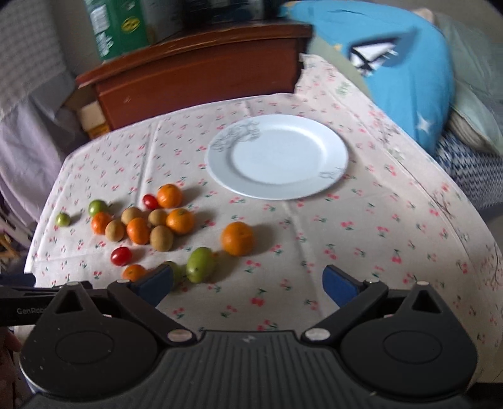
gripper opening for the green fruit near <201, 263>	27 mm.
the orange fruit near <236, 239>_width	34 mm.
less depth (the white plate near <268, 156> vs the green fruit near <201, 263>)	The green fruit.
